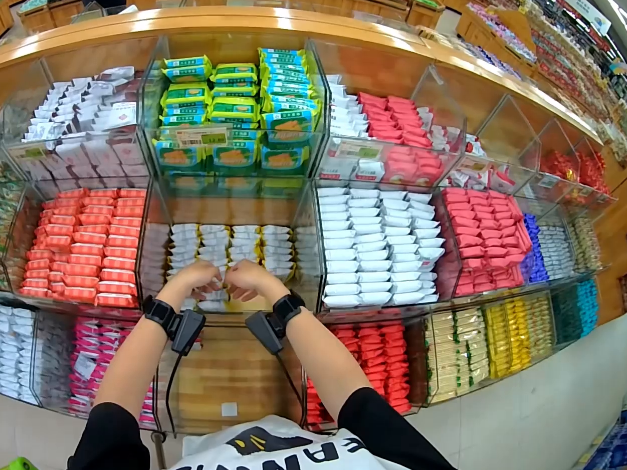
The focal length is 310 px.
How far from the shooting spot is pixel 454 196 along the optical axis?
63.1cm

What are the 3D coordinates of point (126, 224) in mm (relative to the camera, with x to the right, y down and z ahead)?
(-327, -18, 469)

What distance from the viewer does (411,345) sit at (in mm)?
717

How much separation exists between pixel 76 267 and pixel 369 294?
0.509 m

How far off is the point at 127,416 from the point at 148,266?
37.6 cm

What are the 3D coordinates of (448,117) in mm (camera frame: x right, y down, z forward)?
(409, -330, 791)

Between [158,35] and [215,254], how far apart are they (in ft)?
1.579

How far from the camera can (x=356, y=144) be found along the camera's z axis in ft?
1.647

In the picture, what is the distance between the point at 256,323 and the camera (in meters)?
0.453

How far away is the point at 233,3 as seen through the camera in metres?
0.666

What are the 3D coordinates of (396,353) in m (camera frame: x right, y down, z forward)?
(0.220, 0.289, 0.711)

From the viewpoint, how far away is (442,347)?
69.5 cm

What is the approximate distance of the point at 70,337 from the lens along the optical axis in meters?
0.579

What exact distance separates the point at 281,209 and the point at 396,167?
0.293m

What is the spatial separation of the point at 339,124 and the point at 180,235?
41.8cm

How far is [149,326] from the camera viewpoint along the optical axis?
365 mm

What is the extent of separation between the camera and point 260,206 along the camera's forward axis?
72.7 cm

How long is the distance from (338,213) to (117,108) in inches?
17.24
